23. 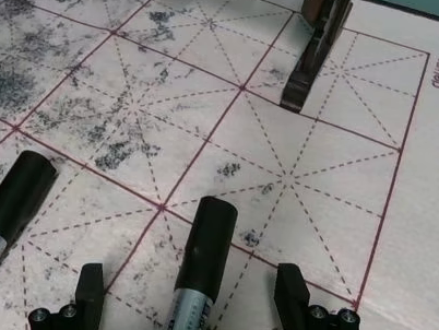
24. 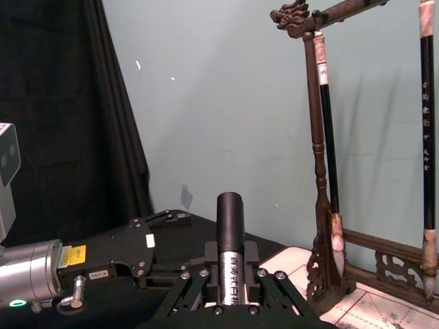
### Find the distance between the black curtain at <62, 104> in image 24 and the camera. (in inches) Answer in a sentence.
It's roughly 32.4 inches from the lens.

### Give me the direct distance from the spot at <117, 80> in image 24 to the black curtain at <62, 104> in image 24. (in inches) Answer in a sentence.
I'd say 7.1 inches.

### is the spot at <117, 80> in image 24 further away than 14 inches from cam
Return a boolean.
true

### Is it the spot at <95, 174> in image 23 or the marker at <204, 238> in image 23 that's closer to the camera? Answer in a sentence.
That would be the marker at <204, 238> in image 23.

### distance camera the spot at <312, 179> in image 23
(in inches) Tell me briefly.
About 9.4 inches.

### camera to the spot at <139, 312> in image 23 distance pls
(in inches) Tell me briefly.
Roughly 7.4 inches from the viewpoint.

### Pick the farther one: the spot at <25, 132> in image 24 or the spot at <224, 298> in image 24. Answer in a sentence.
The spot at <25, 132> in image 24, it's more distant.

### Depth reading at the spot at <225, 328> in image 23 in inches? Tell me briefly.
Roughly 7.4 inches.

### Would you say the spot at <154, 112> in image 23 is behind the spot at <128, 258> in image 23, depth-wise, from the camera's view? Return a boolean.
true

